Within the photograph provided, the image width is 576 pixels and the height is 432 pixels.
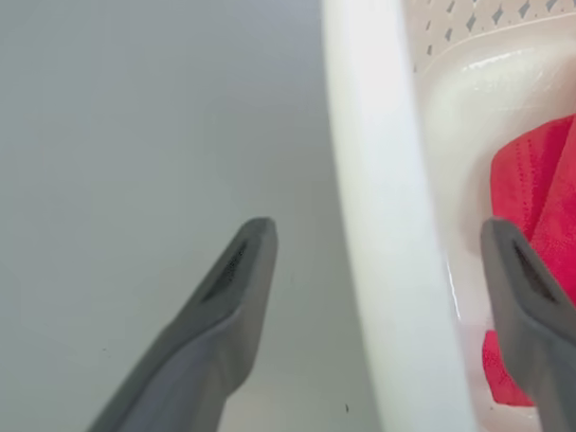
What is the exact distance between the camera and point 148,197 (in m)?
0.31

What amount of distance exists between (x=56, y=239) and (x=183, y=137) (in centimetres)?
9.2

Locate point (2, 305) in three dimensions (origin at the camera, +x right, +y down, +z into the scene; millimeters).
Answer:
(-159, 50, 311)

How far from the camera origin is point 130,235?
1.016 ft

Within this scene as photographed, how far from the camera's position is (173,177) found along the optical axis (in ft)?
1.02

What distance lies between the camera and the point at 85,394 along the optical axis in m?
0.30

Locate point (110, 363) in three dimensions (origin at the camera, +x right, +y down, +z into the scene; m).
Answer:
(-0.097, 0.081, 0.302)

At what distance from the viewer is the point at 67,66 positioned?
0.32m

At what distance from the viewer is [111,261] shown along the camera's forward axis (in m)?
0.31

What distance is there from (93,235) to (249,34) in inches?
5.86

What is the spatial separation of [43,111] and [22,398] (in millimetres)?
163

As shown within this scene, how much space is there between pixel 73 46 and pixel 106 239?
0.12 meters

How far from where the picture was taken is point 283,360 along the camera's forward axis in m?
0.28

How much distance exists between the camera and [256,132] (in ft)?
0.94

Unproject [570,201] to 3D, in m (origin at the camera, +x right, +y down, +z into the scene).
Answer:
(0.087, -0.005, 0.150)

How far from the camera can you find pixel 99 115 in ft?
1.05
